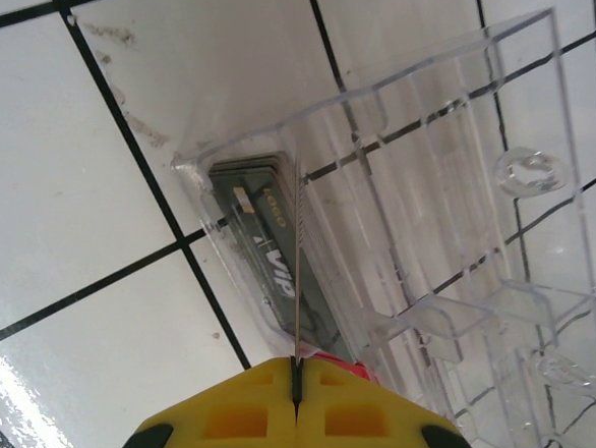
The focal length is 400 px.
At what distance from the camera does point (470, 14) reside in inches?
8.83

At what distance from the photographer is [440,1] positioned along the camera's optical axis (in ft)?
0.704

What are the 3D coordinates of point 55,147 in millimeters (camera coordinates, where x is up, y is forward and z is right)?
(29, 151, -92)

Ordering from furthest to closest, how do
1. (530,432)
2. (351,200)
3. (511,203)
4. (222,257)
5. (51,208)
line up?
(530,432), (511,203), (351,200), (222,257), (51,208)

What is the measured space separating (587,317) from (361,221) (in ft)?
0.791

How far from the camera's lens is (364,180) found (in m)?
0.213

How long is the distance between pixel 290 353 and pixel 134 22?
16.7 centimetres

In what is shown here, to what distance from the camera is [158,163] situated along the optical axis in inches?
6.59

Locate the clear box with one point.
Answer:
(456, 220)

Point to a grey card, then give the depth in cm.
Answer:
[274, 241], 15.6 cm

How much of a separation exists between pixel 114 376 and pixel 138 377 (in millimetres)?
10

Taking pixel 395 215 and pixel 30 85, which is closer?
pixel 30 85

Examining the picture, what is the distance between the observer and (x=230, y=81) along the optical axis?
0.573 feet

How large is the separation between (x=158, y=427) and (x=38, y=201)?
124 millimetres

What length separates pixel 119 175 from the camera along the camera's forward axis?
0.162 m

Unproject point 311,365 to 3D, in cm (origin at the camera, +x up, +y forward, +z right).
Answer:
(-3.0, 8.5, 0.3)

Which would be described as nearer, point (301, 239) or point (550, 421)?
point (301, 239)

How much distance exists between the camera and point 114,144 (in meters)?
0.159

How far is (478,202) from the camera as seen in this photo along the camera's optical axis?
251 millimetres
